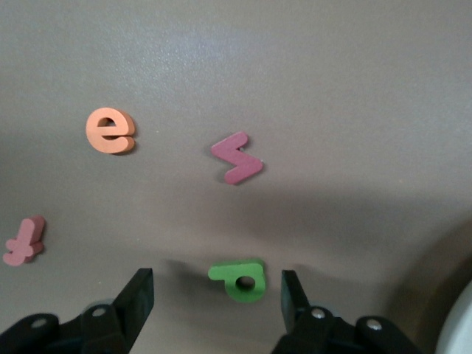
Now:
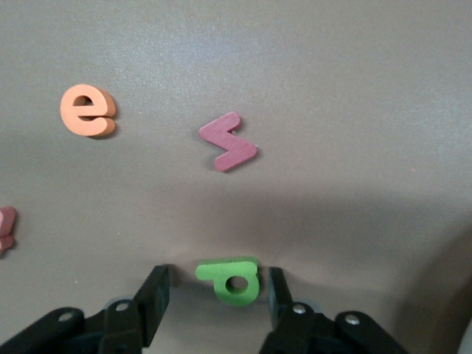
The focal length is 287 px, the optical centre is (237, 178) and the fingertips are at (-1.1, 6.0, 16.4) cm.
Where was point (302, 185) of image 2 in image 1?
[303, 194]
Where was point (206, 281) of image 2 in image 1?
[217, 280]
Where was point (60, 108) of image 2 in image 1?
[86, 129]
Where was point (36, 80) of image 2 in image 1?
[63, 103]
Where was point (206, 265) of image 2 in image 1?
[218, 267]
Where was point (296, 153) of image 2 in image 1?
[297, 167]
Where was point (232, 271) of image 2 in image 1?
[241, 272]
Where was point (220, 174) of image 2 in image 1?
[230, 186]
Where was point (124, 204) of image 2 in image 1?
[142, 213]
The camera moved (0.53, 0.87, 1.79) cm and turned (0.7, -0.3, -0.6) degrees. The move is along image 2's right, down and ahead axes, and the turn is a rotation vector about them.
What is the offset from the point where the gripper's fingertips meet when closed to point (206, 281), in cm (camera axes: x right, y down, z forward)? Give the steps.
Same point in image 1: (217, 280)
Lens distortion: small, but the point shifts too little to triangulate reliably
Estimated depth ≈ 15.7 cm
Right of the camera = (x - centre x) · depth / focal length = (206 - 237) · 15.7 / 287 = -1.7 cm
Down from the camera = (y - centre y) · depth / focal length = (281 - 178) · 15.7 / 287 = 5.6 cm
From the fingertips = (right, down, depth) - fingertips = (-1.7, 5.6, 15.7) - (-1.1, 6.0, 16.4) = (-0.6, -0.4, -0.7) cm
Between the fingers? yes
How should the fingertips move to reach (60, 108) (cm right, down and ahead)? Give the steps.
Same point in image 1: (86, 129)
Lens distortion: small
With the camera's turn undone = (86, 129) rotated by (-0.7, 0.3, 0.6) degrees = (89, 131)
Parallax in x = 89 - 60 = 29 px
Pixels from centre = 89 - 237 = -148 px
Depth = (focal length · move right - pixels from centre · move ahead) / parallax = (287 · 0.53 - (-148) · 1.79) / 29 = (152.11 - (-264.92)) / 29 = 417.03 / 29 = 14.4 cm
Right of the camera = (x - centre x) · depth / focal length = (60 - 237) · 14.4 / 287 = -8.9 cm
Down from the camera = (y - centre y) · depth / focal length = (108 - 178) · 14.4 / 287 = -3.5 cm
From the fingertips = (right, down, depth) - fingertips = (-8.9, -3.5, 14.4) - (-1.1, 6.0, 16.4) = (-7.8, -9.5, -2.0) cm
Between the fingers? no
